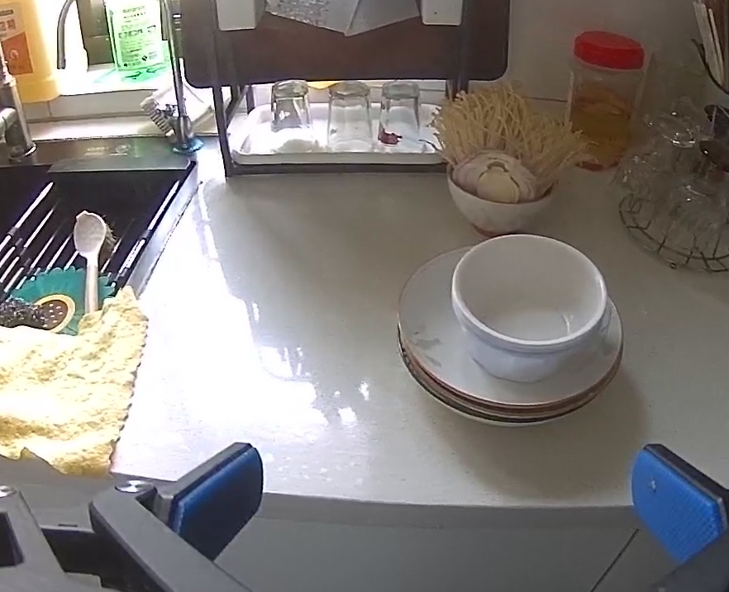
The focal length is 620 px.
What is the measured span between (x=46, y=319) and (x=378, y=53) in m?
0.510

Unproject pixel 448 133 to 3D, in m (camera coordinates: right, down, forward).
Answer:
(0.087, -0.175, 0.644)

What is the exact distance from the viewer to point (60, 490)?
0.463 meters

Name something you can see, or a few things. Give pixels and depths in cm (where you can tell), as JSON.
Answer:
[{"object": "counter", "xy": [302, 318], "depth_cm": 57.0}, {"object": "yellow cloth", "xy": [38, 380], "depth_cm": 51.4}, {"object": "glass rack", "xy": [691, 194]}, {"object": "garlic bowl", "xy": [501, 190], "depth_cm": 59.0}, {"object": "white bowl", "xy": [527, 305], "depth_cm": 51.4}]

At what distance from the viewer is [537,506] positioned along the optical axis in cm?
42.0

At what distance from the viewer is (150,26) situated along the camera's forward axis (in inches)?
32.51

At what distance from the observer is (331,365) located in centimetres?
52.7

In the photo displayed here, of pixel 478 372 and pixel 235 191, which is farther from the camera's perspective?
pixel 235 191

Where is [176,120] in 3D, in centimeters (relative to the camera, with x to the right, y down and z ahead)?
(-26.2, -23.8, 80.1)

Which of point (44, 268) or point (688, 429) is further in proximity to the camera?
point (44, 268)

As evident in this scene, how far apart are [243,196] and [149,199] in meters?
0.166

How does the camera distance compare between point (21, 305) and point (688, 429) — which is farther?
point (21, 305)

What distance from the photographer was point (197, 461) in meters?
0.457

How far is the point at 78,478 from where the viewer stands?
45.1 centimetres

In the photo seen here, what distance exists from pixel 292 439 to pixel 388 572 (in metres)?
0.155

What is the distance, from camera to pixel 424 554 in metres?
0.475

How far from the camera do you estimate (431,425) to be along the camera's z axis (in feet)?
1.567

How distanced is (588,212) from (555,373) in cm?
31.8
